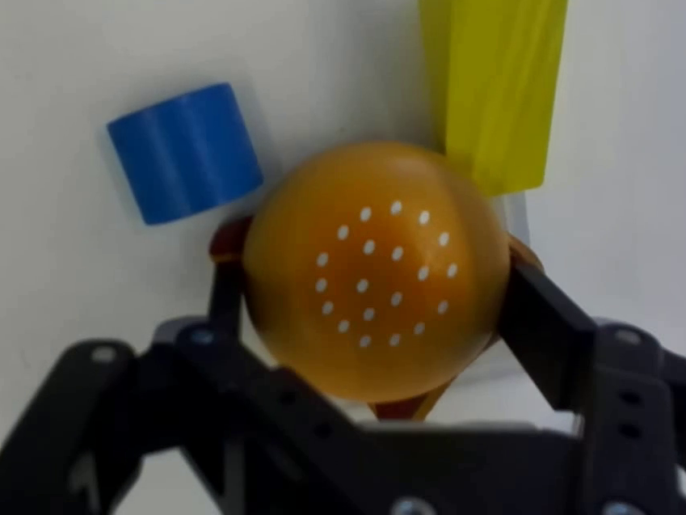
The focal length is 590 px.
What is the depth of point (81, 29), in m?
0.163
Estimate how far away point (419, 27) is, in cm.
16.8
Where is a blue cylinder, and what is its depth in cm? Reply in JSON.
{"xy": [187, 154], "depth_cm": 14.4}
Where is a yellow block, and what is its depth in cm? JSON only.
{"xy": [498, 69], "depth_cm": 14.4}
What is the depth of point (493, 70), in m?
0.144
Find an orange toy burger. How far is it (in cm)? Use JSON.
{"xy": [379, 208], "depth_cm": 14.2}
